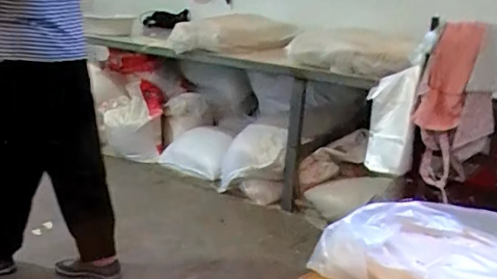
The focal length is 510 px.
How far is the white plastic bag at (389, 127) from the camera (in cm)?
178.3
